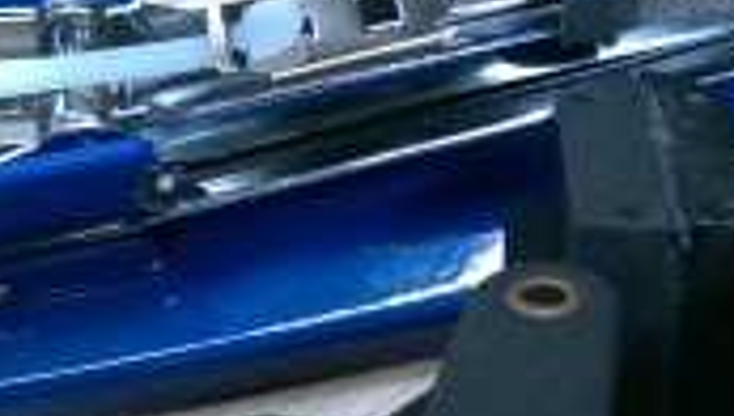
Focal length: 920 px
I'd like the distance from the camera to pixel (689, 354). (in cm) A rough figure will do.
The camera is 7 cm from pixel (689, 354).

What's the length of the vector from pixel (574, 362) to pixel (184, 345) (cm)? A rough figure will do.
About 6 cm.

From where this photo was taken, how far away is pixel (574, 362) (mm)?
60 mm, roughly.

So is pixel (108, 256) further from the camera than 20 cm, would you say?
no

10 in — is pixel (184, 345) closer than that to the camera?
yes

